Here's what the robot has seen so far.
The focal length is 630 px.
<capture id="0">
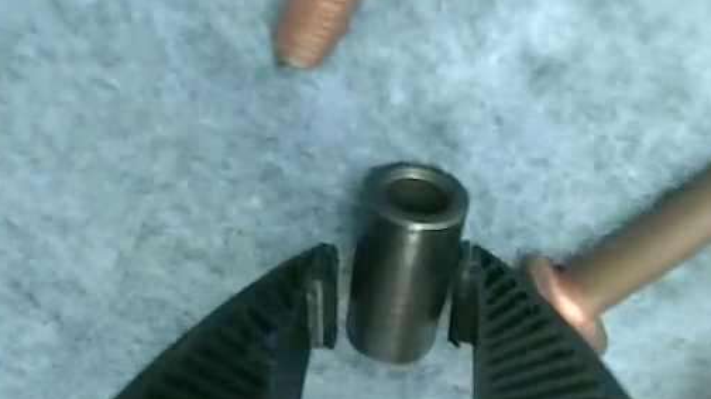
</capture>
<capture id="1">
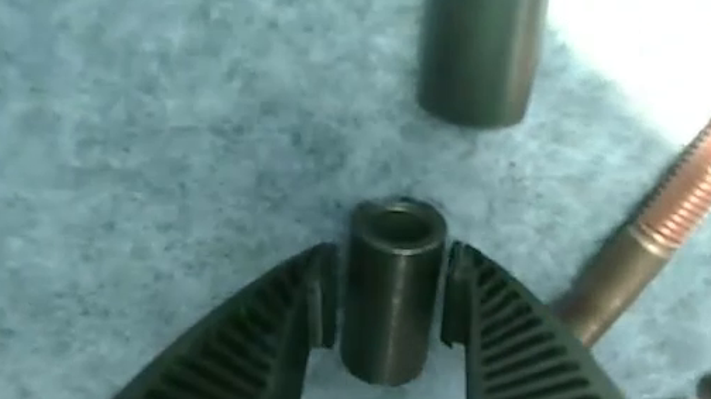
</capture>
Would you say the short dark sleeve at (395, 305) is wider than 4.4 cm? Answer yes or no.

No.

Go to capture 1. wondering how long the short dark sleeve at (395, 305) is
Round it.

4 cm.

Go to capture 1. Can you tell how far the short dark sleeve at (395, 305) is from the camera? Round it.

11 cm.

